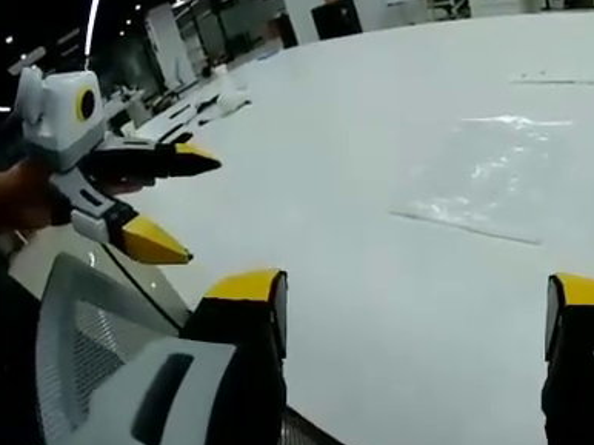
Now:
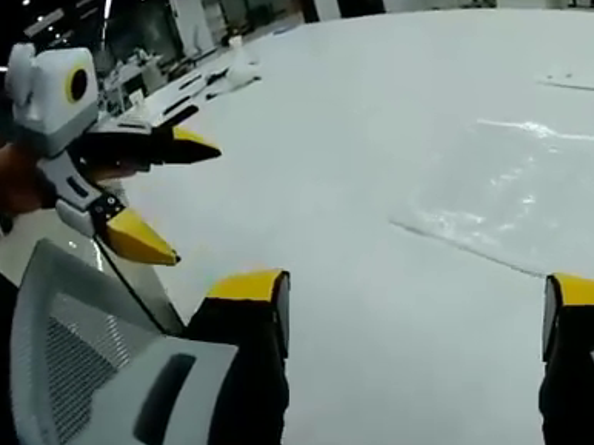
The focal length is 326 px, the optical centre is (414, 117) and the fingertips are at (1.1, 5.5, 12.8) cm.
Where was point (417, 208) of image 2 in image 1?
[409, 199]
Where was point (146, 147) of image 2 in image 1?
[152, 161]
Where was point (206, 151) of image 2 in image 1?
[208, 163]
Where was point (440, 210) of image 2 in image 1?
[432, 198]
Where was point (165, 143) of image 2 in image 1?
[169, 157]
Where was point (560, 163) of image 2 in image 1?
[543, 151]
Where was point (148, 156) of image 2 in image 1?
[153, 172]
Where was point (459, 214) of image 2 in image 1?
[450, 199]
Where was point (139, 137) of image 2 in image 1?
[144, 153]
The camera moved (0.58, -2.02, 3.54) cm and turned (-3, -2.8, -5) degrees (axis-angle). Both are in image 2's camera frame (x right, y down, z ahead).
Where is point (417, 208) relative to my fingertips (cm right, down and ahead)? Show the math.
Match in image 1: (409, 199)
Lens distortion: small
Without the rotation = (409, 199) rotated by (3, 2.8, 5) degrees = (419, 181)
Disparity in y = 181 − 208 = -27 px
Pixels from centre = 181 − 117 = 64 px
Depth = (focal length × move down − pixels from centre × move ahead) / disparity = (326 × (-2.02) − 64 × 3.54) / (-27) = (-658.52 − 226.56) / (-27) = -885.08 / (-27) = 32.8 cm
Right of the camera ≈ 0.3 cm
Down from the camera ≈ 9.5 cm
From the fingertips = (right, down, depth) − fingertips = (0.3, 9.5, 32.8) − (1.1, 5.5, 12.8) = (-0.8, 4.0, 20.0) cm
Is that point where the fingertips would close? no
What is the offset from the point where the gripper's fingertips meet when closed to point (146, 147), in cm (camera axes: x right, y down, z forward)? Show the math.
Match in image 1: (152, 161)
Lens distortion: too large to triangulate
Estimated depth ≈ 20.8 cm
Right of the camera ≈ -22.9 cm
Down from the camera ≈ 2.5 cm
From the fingertips = (right, down, depth) − fingertips = (-22.9, 2.5, 20.8) − (1.1, 5.5, 12.8) = (-24.0, -3.0, 8.0) cm
Is that point where the fingertips would close? no
